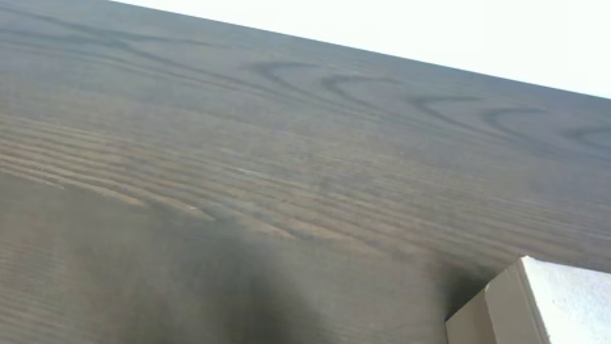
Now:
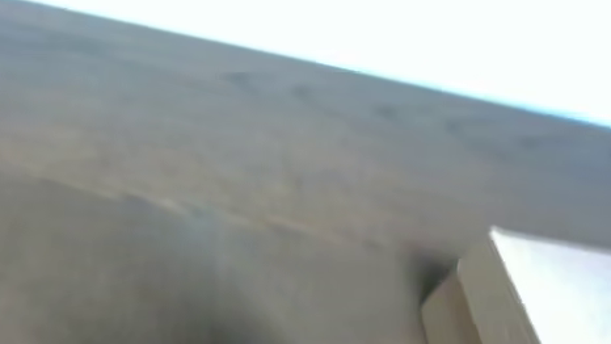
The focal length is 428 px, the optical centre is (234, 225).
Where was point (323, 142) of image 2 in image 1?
[350, 140]
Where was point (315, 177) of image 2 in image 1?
[341, 180]
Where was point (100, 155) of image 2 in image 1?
[125, 159]
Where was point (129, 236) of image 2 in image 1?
[154, 246]
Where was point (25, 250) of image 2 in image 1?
[55, 260]
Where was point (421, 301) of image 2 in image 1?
[447, 315]
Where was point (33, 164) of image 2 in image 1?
[60, 170]
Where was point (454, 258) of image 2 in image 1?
[483, 267]
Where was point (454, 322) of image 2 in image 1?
[479, 343]
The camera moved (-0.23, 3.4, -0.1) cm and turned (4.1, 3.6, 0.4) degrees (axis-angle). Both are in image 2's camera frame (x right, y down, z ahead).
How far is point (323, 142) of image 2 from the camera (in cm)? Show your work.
In image 1: (350, 140)
Lens distortion: small
Corrected for the turn = (350, 140) rotated by (-4.1, -3.6, -0.4) degrees = (320, 172)
Disparity in y = 172 - 142 = 30 px
Pixels from centre = 172 - 225 = -53 px
Depth = (focal length * move down - pixels from centre * move ahead) / disparity = (428 * 3.4 - (-53) * (-0.1)) / 30 = (1455.2 - 5.3) / 30 = 1449.9 / 30 = 48.3 cm
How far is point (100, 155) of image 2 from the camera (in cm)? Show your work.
In image 1: (125, 159)
Lens distortion: small
Corrected for the turn = (125, 159) rotated by (-4.1, -3.6, -0.4) degrees = (97, 190)
Disparity in y = 190 - 155 = 35 px
Pixels from centre = 190 - 225 = -35 px
Depth = (focal length * move down - pixels from centre * move ahead) / disparity = (428 * 3.4 - (-35) * (-0.1)) / 35 = (1455.2 - 3.5) / 35 = 1451.7 / 35 = 41.5 cm
